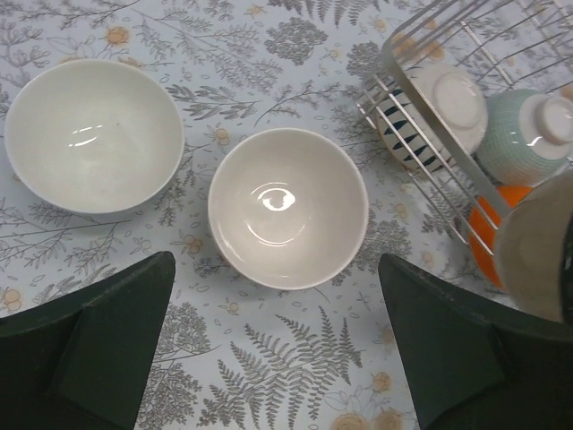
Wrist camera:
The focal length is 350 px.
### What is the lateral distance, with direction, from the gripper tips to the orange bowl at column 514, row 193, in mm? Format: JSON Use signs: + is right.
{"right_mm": 238}

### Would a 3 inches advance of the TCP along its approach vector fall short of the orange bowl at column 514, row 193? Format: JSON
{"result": true}

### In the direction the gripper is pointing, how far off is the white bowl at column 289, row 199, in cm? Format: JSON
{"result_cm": 12.9}

